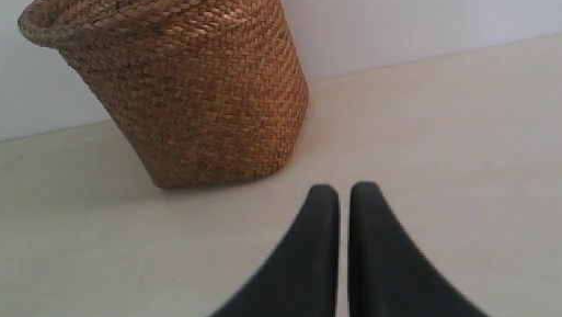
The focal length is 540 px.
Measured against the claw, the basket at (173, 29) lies left.
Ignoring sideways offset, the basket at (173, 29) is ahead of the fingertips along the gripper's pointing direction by 36.0 centimeters.
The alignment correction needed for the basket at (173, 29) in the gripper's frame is 14.6 centimeters left and 5.3 centimeters down.
